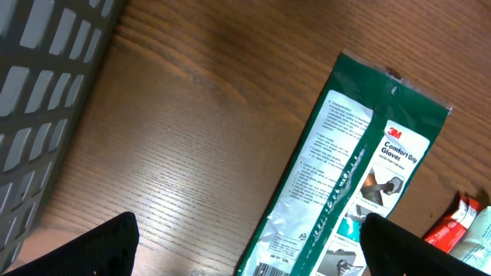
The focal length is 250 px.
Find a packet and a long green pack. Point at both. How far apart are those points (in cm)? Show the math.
Packet: pixel (446, 234), depth ~ 28.5 cm
Long green pack: pixel (376, 122), depth ~ 25.3 cm
Difference in the image plane ~ 16.1 cm
Depth difference = 28.5 - 25.3 = 3.2 cm
Total distance = sqrt(difference in the image plane**2 + depth difference**2) = sqrt(16.1**2 + 3.2**2) = 16.4 cm
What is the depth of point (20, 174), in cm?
15.5
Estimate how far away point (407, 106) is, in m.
0.26
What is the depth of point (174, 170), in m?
0.25
